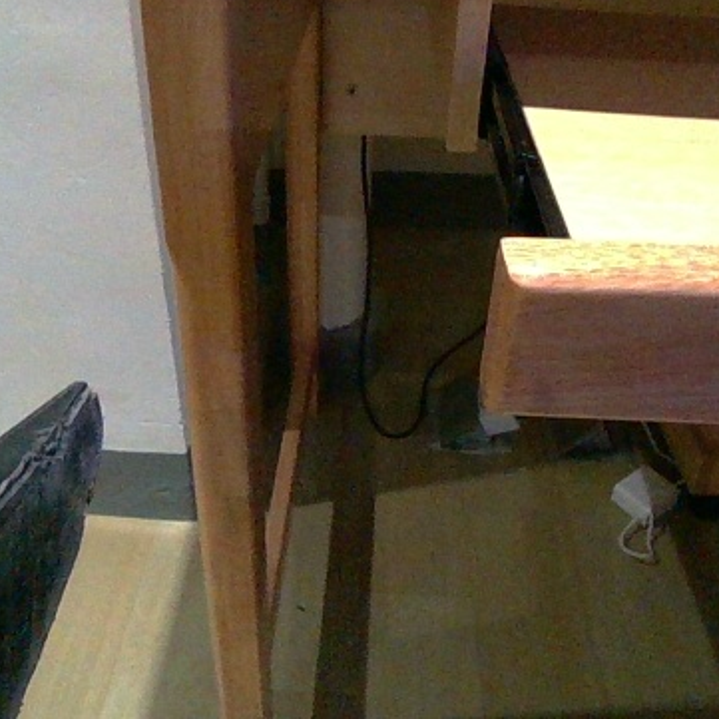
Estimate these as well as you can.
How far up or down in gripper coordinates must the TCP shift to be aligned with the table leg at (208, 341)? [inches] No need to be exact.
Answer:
down 7
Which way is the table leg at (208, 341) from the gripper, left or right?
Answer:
left
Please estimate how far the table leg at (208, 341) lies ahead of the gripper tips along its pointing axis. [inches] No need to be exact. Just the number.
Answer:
11
